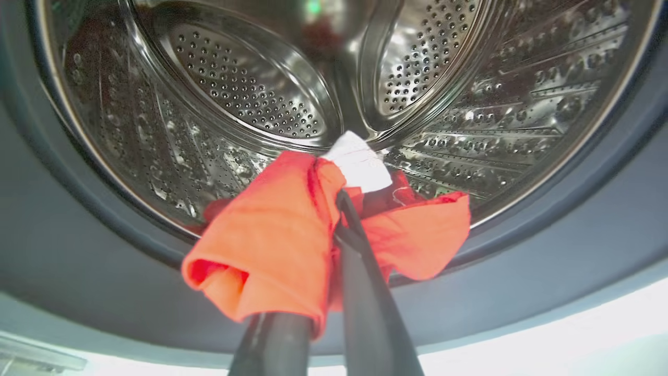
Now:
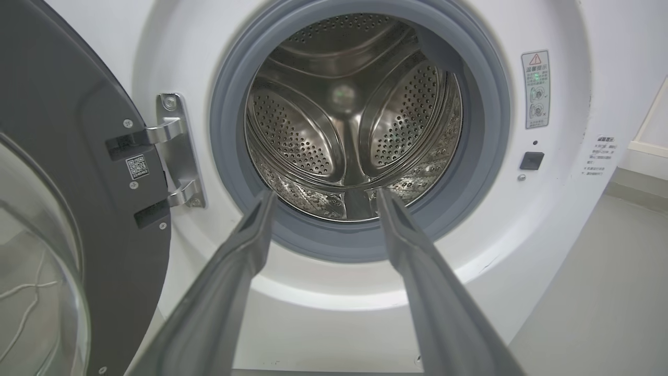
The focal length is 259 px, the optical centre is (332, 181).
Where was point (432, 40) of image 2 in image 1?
out of view
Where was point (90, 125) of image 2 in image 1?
out of view
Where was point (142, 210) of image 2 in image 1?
out of view
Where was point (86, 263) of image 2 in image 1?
out of view
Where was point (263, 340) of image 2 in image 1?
out of view
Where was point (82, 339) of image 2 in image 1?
out of view
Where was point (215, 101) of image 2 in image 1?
out of view
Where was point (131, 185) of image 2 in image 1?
out of view
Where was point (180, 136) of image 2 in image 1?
out of view
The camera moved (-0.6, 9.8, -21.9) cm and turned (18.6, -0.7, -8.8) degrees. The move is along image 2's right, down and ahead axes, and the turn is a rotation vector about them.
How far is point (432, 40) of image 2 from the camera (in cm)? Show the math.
Same point in image 1: out of view, so can't triangulate
Depth by eye ≈ 28.6 cm
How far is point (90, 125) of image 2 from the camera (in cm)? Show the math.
Same point in image 1: out of view, so can't triangulate
Depth by eye ≈ 20.2 cm
